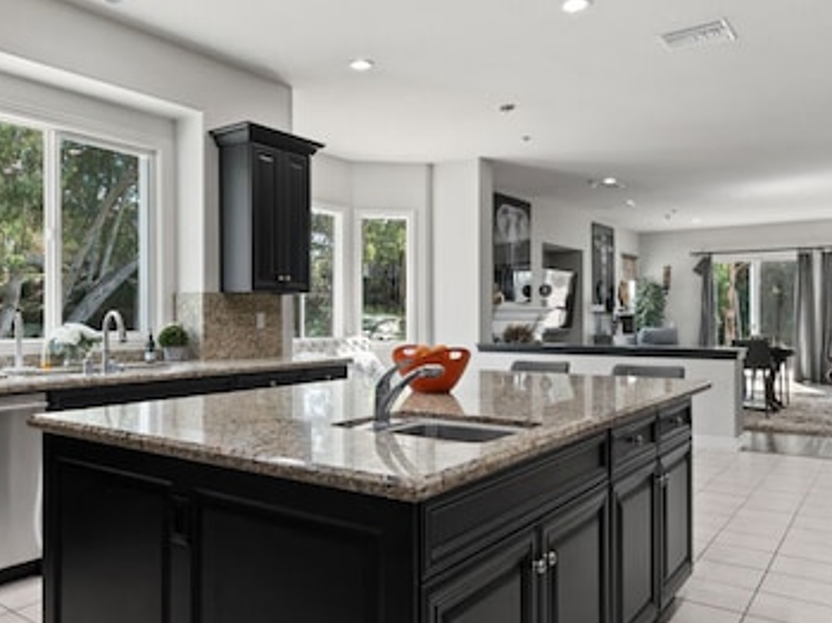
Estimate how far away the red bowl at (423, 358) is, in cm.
271.6
